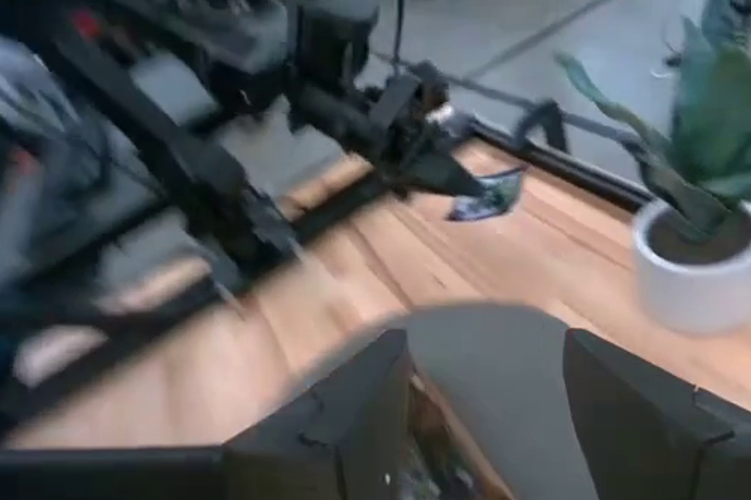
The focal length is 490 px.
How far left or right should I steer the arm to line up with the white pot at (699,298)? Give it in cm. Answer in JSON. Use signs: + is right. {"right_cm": 18.3}
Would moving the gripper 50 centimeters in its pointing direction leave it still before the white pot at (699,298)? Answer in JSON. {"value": false}
